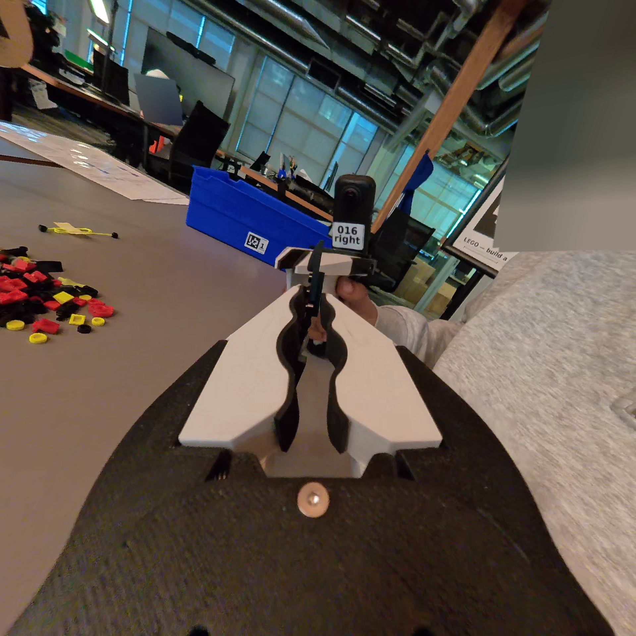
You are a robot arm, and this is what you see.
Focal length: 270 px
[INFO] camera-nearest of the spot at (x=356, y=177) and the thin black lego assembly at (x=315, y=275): thin black lego assembly at (x=315, y=275)
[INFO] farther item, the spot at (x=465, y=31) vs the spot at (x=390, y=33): spot at (x=390, y=33)
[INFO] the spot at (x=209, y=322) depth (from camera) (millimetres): 282
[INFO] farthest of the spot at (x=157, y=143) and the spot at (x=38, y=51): spot at (x=157, y=143)
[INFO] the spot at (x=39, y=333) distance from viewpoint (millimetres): 176
